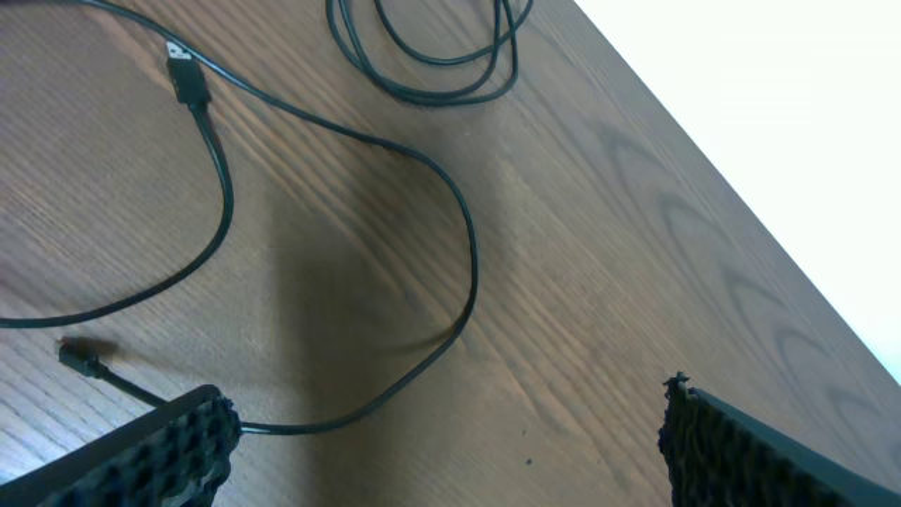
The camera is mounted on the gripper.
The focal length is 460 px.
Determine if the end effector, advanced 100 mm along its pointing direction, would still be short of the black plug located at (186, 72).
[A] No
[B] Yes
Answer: [B]
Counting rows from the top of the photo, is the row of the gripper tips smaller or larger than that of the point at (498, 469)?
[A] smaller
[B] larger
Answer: [A]
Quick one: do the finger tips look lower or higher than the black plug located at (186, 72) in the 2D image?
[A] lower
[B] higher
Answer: [A]
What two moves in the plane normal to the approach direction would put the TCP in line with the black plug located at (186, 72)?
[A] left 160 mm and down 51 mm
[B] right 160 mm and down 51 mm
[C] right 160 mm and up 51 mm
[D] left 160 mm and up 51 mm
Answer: [D]
